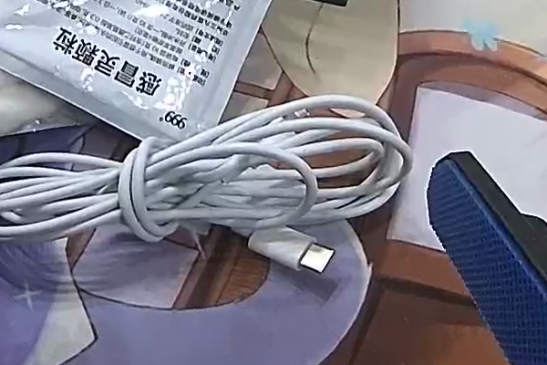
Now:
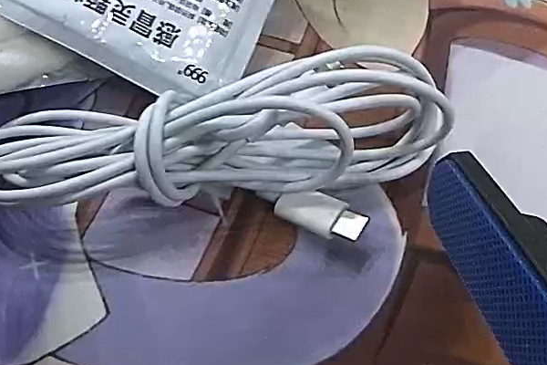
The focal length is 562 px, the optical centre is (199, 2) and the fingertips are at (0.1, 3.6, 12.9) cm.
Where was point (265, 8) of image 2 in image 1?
[241, 58]
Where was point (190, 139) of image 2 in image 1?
[170, 180]
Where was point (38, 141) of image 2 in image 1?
[31, 182]
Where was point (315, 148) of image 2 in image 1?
[286, 187]
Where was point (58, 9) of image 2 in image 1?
[48, 61]
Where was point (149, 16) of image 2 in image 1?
[133, 67]
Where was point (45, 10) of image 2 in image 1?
[36, 61]
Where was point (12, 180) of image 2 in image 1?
[7, 217]
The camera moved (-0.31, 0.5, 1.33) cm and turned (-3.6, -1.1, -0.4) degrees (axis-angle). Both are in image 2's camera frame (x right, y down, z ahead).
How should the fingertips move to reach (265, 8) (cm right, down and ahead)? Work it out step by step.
In image 1: (241, 58)
Lens distortion: small
Without the rotation = (241, 58) rotated by (3.6, 1.1, 0.4) degrees = (251, 23)
Shift in y = 23 - 8 = 15 px
Pixels from centre = 23 - 2 = 21 px
Depth = (focal length × move down - pixels from centre × move ahead) / shift = (562 × 0.5 - 21 × 1.33) / 15 = (281 - 27.93) / 15 = 253.07 / 15 = 16.9 cm
Right of the camera = (x - centre x) × depth / focal length = (265 - 199) × 16.9 / 562 = 2.0 cm
Down from the camera = (y - centre y) × depth / focal length = (8 - 2) × 16.9 / 562 = 0.2 cm
From the fingertips = (right, down, depth) - fingertips = (2.0, 0.2, 16.9) - (0.1, 3.6, 12.9) = (1.9, -3.4, 4.0) cm
Between the fingers? no
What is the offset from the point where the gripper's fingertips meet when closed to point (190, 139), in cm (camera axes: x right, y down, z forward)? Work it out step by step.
In image 1: (170, 180)
Lens distortion: too large to triangulate
Estimated depth ≈ 12.8 cm
Right of the camera = (x - centre x) × depth / focal length = (190 - 199) × 12.8 / 562 = -0.2 cm
Down from the camera = (y - centre y) × depth / focal length = (139 - 2) × 12.8 / 562 = 3.1 cm
From the fingertips = (right, down, depth) - fingertips = (-0.2, 3.1, 12.8) - (0.1, 3.6, 12.9) = (-0.3, -0.5, -0.1) cm
Between the fingers? yes
